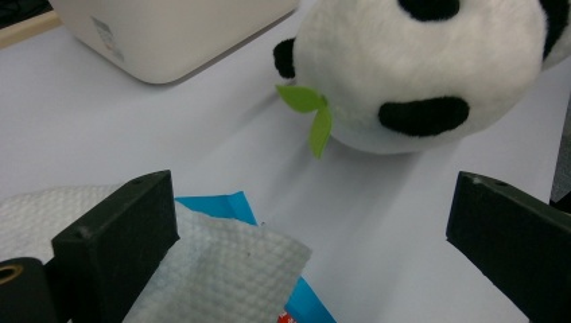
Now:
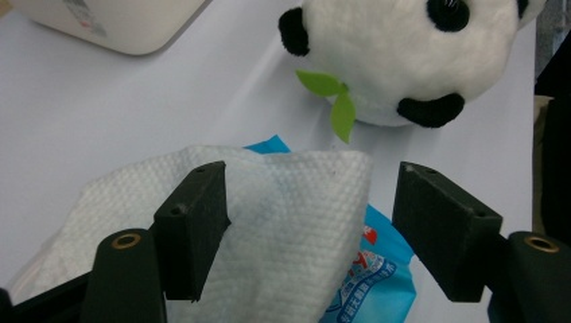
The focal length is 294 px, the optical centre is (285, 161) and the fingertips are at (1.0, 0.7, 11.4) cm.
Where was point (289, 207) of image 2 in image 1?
[190, 280]
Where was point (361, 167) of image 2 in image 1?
[286, 255]
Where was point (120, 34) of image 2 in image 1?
[135, 61]
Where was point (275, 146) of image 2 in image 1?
[234, 202]
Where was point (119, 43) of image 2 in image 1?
[133, 69]
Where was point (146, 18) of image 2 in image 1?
[163, 51]
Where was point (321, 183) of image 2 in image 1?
[231, 262]
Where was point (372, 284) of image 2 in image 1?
out of view
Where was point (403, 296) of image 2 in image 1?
out of view
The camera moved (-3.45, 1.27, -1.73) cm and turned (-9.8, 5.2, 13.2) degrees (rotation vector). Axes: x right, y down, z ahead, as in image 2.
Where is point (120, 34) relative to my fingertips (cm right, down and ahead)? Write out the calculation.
Match in image 1: (135, 61)
Lens distortion: small
Corrected for the turn = (135, 61) rotated by (9.8, -5.2, -13.2) degrees = (60, 40)
Parallax in x = 60 - 120 = -60 px
Pixels from centre = 60 - 285 = -225 px
Depth = (focal length · move right - pixels from centre · move ahead) / parallax = (294 · (-3.45) - (-225) · (-1.73)) / (-60) = (-1014.3 - 389.25) / (-60) = -1403.55 / (-60) = 23.4 cm
Right of the camera ≈ -13.4 cm
Down from the camera ≈ -10.2 cm
From the fingertips = (right, down, depth) - fingertips = (-13.4, -10.2, 23.4) - (1.0, 0.7, 11.4) = (-14.4, -10.9, 12.0) cm
Between the fingers? no
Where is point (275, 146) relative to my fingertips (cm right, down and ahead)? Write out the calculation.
Match in image 1: (234, 202)
Lens distortion: small
Corrected for the turn = (234, 202) rotated by (9.8, -5.2, -13.2) degrees = (212, 166)
Parallax in x = 212 - 275 = -63 px
Pixels from centre = 212 - 285 = -73 px
Depth = (focal length · move right - pixels from centre · move ahead) / parallax = (294 · (-3.45) - (-73) · (-1.73)) / (-63) = (-1014.3 - 126.29) / (-63) = -1140.59 / (-63) = 18.1 cm
Right of the camera = (x - centre x) · depth / focal length = (275 - 285) · 18.1 / 294 = -0.6 cm
Down from the camera = (y - centre y) · depth / focal length = (146 - 161) · 18.1 / 294 = -0.9 cm
From the fingertips = (right, down, depth) - fingertips = (-0.6, -0.9, 18.1) - (1.0, 0.7, 11.4) = (-1.6, -1.6, 6.7) cm
Between the fingers? no
